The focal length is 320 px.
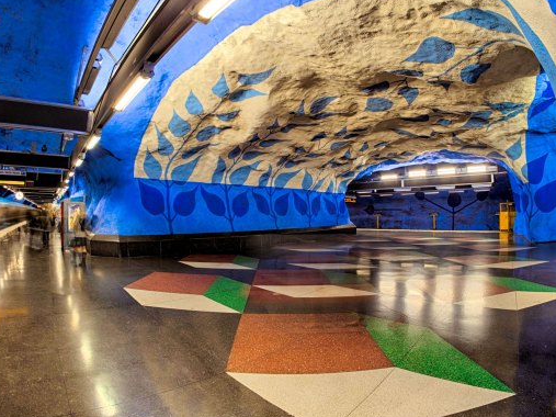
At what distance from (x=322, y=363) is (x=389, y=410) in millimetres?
741

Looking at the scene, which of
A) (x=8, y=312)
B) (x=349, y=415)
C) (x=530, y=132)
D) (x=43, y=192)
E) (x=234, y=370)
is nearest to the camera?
(x=349, y=415)

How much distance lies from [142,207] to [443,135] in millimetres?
11902

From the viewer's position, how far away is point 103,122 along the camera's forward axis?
7.29 metres

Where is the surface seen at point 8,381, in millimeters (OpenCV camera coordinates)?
(-1974, 1263, 2437)

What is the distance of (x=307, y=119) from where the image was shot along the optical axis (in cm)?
1060

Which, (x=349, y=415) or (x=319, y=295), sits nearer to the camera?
(x=349, y=415)

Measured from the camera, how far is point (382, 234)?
20.6 m

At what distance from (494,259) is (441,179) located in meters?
17.4

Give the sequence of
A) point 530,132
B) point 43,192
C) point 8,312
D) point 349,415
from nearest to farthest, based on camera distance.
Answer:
point 349,415
point 8,312
point 530,132
point 43,192

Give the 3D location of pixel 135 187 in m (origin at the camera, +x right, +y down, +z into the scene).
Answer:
(-4.84, -0.74, 11.06)

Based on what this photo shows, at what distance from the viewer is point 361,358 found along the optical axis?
2.75 metres

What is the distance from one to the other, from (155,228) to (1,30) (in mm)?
6690

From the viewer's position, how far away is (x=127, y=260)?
31.0 ft

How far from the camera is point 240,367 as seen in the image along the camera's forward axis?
265 cm

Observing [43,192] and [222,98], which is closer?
[222,98]

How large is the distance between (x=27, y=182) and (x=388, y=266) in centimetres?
2099

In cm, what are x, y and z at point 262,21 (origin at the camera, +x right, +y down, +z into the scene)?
(-28, -354, 601)

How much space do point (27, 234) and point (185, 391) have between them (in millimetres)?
27866

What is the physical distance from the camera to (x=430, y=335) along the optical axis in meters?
3.23

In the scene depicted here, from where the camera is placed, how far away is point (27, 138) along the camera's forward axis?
1353 cm

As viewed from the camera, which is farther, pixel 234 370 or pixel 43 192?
pixel 43 192

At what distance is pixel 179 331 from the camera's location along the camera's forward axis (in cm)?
348
